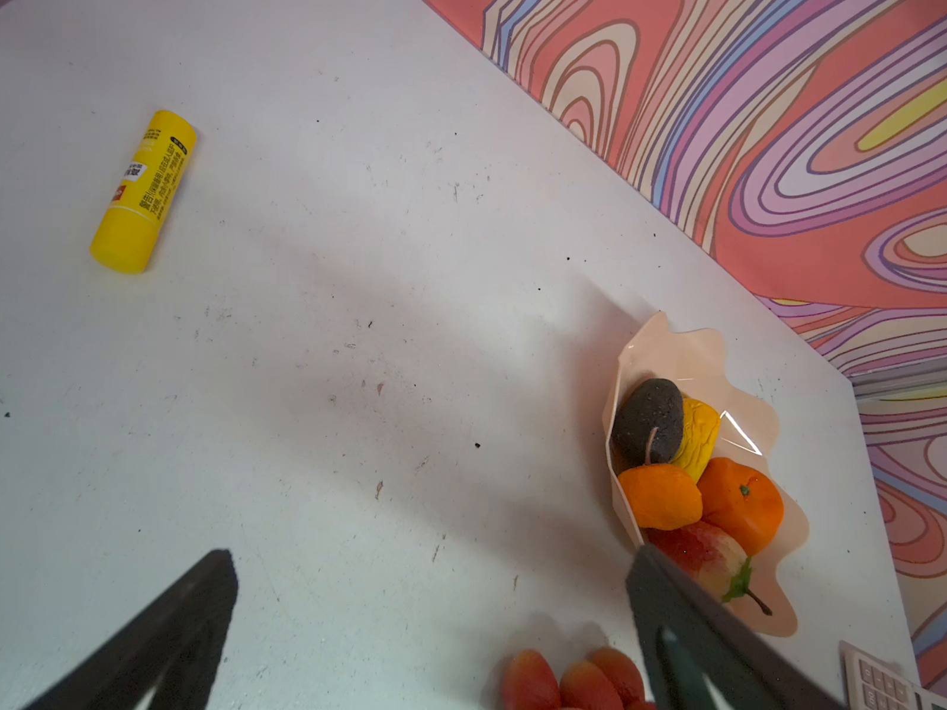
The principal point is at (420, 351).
Input: Where in 3D space is the dark avocado, relative to the camera? Use the camera axes x right, y down, z forward and give the answer in cm.
Output: (18.3, 5.7, 32.9)
Input: Roughly where is the yellow tube relative to the camera, in cm? Use x right, y down, z forward for the axes and give x, y, z.
Output: (-15.9, -8.4, 22.4)
